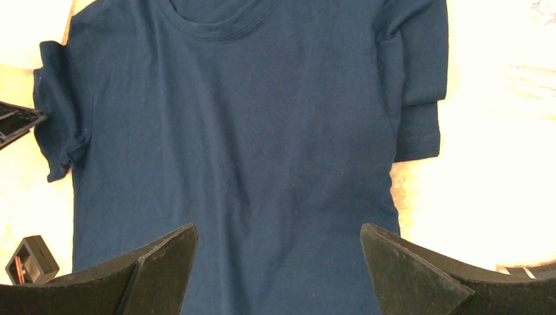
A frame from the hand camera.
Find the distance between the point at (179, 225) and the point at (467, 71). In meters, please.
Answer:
In the real scene, the point at (179, 225) and the point at (467, 71) are separated by 0.320 meters, point to point.
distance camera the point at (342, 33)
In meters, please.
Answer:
The range from the camera to the point at (342, 33) is 0.263 meters.
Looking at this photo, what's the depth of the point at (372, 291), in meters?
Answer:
Seen from the camera, the point at (372, 291) lies at a depth of 0.244 meters.
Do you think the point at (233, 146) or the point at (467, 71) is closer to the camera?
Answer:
When the point at (233, 146) and the point at (467, 71) are compared by distance to the camera, the closer is the point at (467, 71).
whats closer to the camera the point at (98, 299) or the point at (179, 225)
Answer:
Looking at the point at (98, 299) and the point at (179, 225), what sits nearer the lens is the point at (98, 299).
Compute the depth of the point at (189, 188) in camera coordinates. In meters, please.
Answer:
The range from the camera to the point at (189, 188) is 0.323 meters.
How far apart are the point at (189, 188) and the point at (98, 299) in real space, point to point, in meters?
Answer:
The point at (98, 299) lies at a distance from the point at (189, 188) of about 0.265 meters.
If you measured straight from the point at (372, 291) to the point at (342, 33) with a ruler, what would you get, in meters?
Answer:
Measured in 3D, the distance from the point at (372, 291) to the point at (342, 33) is 0.233 meters.
